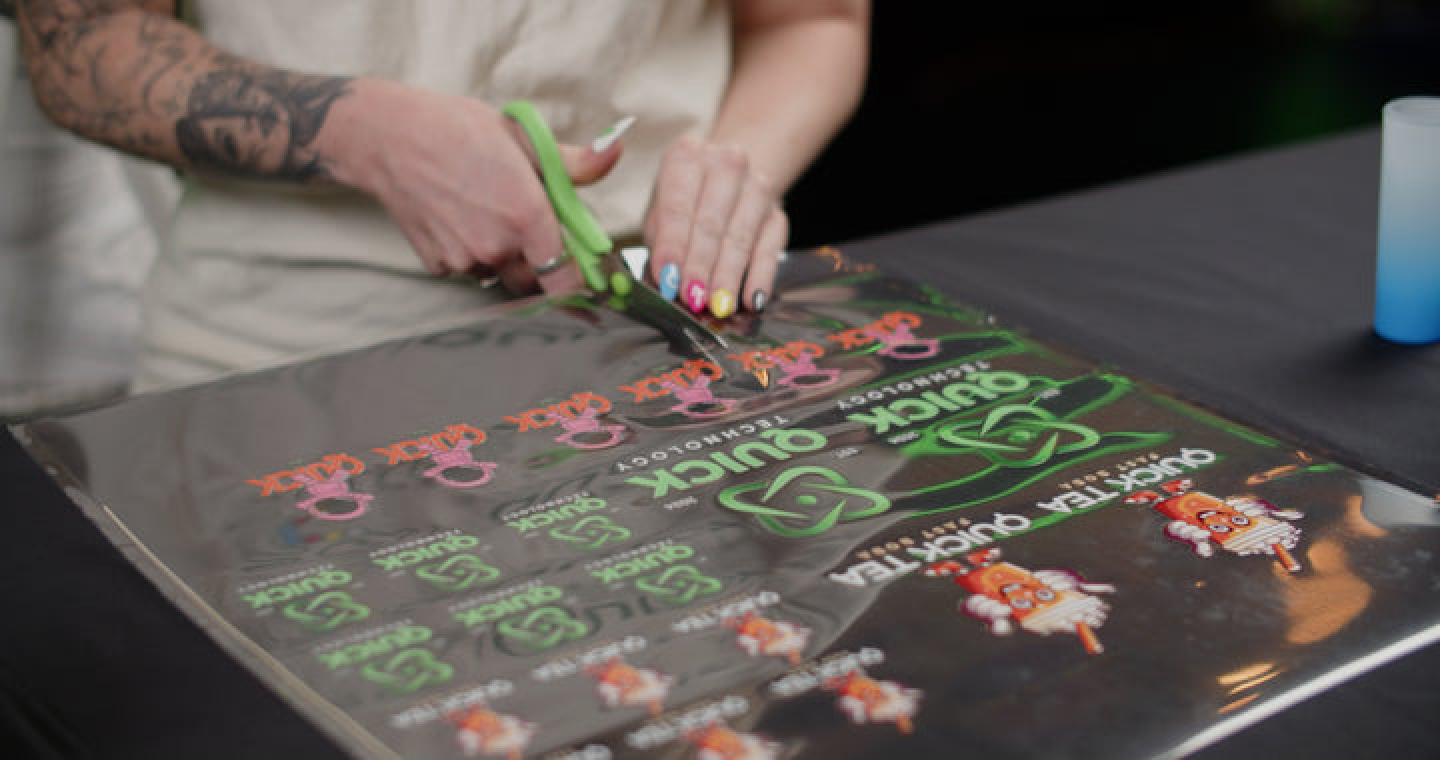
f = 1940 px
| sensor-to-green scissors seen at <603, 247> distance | 97.1 centimetres |
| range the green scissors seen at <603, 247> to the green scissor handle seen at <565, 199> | 4.0 centimetres |
